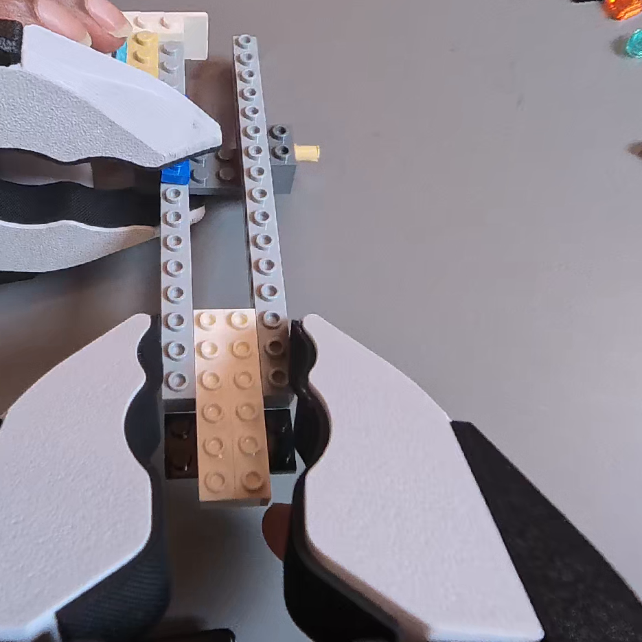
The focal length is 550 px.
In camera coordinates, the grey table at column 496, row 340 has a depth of 174 millimeters.
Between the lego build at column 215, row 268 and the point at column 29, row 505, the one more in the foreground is the point at column 29, row 505.
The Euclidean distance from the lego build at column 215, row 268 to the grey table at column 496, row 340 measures 90 millimeters.
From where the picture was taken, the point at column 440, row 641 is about 63 millimeters away.
